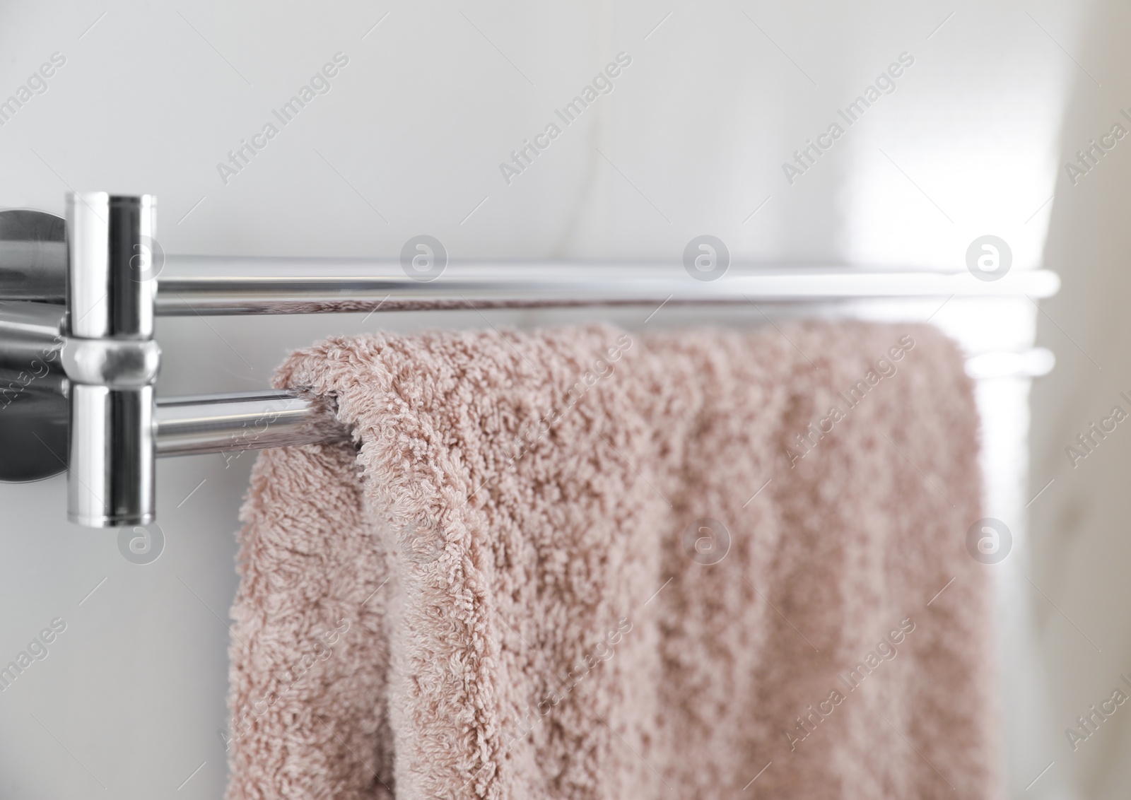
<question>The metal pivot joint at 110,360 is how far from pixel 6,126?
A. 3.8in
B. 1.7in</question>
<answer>A</answer>
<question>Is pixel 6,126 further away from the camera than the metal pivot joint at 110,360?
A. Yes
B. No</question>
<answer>A</answer>
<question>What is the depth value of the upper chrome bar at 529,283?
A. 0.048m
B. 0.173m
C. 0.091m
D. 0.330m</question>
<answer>D</answer>
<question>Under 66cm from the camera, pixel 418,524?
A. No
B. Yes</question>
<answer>B</answer>
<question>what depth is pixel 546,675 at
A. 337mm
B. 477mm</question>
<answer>A</answer>
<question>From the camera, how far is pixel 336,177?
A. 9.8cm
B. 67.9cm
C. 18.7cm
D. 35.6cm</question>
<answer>D</answer>
